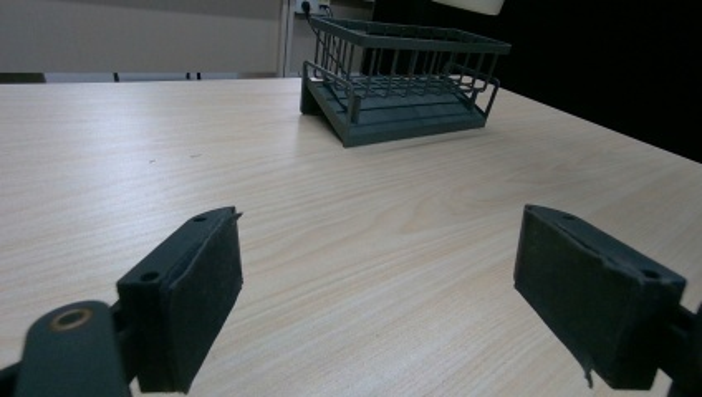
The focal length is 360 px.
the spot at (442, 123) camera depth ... 461mm
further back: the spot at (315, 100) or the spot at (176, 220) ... the spot at (315, 100)
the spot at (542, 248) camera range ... 88mm
